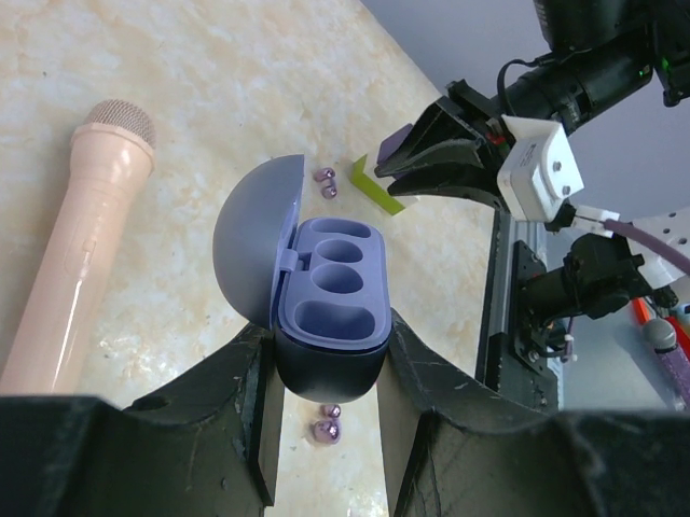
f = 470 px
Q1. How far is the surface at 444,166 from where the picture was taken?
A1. 0.397 m

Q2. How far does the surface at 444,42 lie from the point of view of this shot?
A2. 0.729 m

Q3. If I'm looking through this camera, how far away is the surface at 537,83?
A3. 0.347 m

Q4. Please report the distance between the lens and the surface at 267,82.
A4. 0.452 m

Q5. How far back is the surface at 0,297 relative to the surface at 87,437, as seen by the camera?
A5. 0.200 m

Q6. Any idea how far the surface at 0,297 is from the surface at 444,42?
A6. 0.695 m

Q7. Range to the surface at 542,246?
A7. 0.746 m

